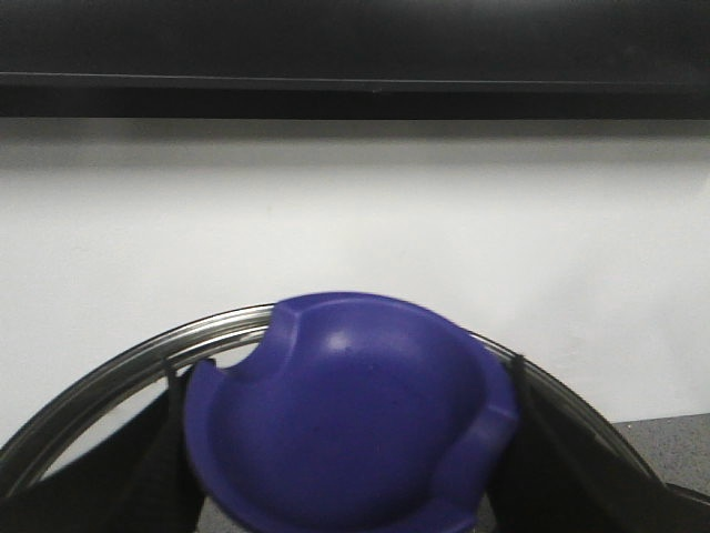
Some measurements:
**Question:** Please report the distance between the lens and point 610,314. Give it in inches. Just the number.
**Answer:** 18.8

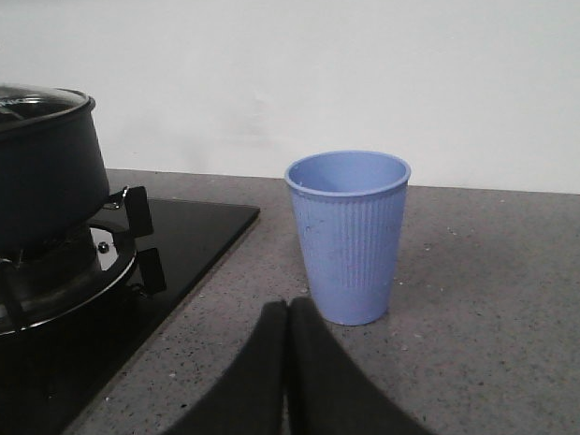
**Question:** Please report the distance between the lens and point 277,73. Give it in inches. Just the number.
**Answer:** 21.1

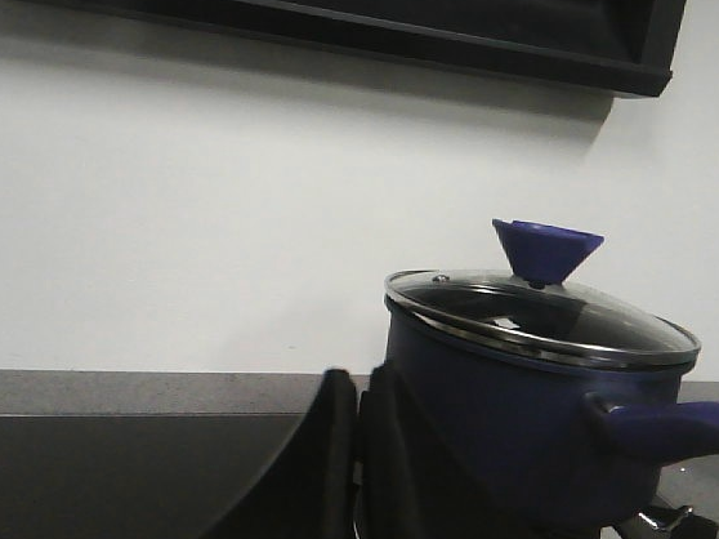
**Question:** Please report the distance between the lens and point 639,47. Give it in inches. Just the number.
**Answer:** 22.4

